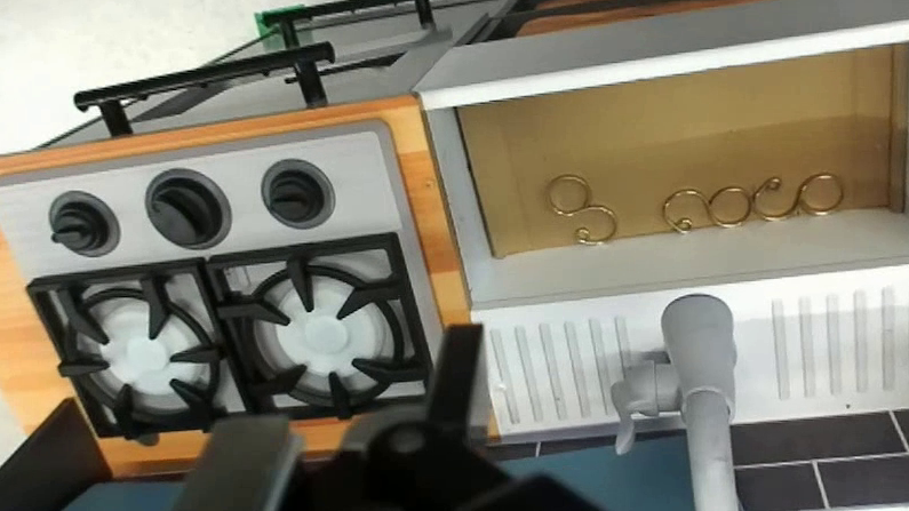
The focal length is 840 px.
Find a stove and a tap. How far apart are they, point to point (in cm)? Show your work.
Stove: at (193, 225), depth ~ 57.8 cm
Tap: at (701, 364), depth ~ 59.5 cm
Difference across the image ~ 36.6 cm
Depth difference = 59.5 - 57.8 = 1.7 cm
Distance = sqrt(difference across the image**2 + depth difference**2) = sqrt(36.6**2 + 1.7**2) = 36.6 cm
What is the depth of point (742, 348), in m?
0.624
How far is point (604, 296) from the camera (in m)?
0.624
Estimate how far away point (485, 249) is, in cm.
69.9
